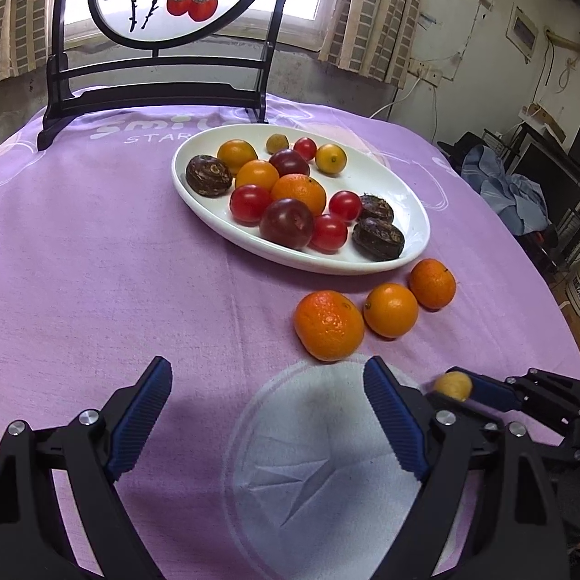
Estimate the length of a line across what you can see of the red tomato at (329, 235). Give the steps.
True size ≈ 2.8 cm
Edge pixels: (327, 251), (332, 215)
Size in pixels = √((332 - 327)² + (251 - 215)²) = 36 px
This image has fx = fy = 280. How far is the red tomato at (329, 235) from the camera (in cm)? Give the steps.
Depth = focal length · true size / size in pixels = 280 · 2.8 / 36 = 21.8 cm
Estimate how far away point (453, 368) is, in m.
0.16
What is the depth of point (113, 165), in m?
0.25
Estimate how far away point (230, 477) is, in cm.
11.5
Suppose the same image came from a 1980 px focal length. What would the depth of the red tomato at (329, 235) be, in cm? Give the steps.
Depth = focal length · true size / size in pixels = 1980 · 2.8 / 36 = 154.0 cm
